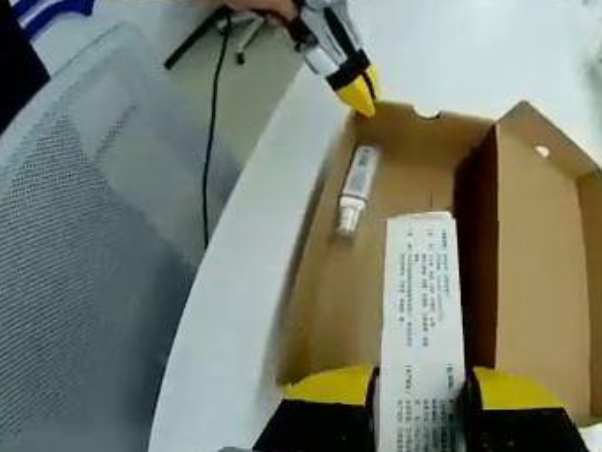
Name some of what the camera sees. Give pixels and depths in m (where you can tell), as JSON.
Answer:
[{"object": "box", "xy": [449, 251], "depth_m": 0.117}, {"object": "grey mesh chair", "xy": [25, 288]}, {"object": "long white carton", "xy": [422, 359], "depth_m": 0.102}, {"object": "bottle", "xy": [357, 186], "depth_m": 0.387}]

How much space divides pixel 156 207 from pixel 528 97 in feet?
1.767

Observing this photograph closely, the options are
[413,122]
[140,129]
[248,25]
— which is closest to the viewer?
[140,129]

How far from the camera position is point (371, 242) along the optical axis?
38.3 cm

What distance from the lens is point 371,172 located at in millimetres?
397

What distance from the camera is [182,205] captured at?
0.398m

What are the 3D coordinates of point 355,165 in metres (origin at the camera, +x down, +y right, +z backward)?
(-0.066, 0.059, -0.401)

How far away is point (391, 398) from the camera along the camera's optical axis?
9.8cm

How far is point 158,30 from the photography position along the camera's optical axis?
1.729 metres

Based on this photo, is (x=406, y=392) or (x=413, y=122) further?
(x=413, y=122)

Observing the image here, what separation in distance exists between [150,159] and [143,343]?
0.182 meters

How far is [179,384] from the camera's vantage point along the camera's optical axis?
33.8cm

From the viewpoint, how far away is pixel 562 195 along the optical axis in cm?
34.4

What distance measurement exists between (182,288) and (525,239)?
359mm

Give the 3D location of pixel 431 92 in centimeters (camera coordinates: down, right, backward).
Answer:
(-19.4, 18.3, -49.2)

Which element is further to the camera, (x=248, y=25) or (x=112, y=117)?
(x=248, y=25)

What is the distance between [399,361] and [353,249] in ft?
0.912

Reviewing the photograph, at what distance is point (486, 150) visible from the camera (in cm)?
34.6
